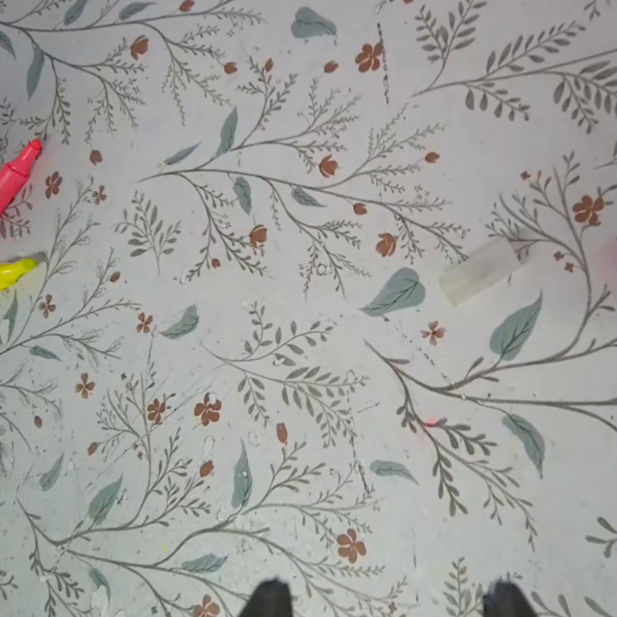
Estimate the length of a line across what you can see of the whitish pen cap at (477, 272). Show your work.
True size ≈ 3.8 cm
Edge pixels: (444, 296), (514, 247)
Size in the image = sqrt((514 - 444)^2 + (296 - 247)^2) = 85 px
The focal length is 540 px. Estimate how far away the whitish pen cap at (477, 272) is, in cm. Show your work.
Depth = focal length * true size / size in the image = 540 * 3.8 / 85 = 24.1 cm
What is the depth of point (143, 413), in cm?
31.1
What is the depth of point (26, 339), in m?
0.35
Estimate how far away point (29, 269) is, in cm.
35.8
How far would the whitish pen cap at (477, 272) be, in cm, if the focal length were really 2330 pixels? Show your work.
Depth = focal length * true size / size in the image = 2330 * 3.8 / 85 = 104.2 cm
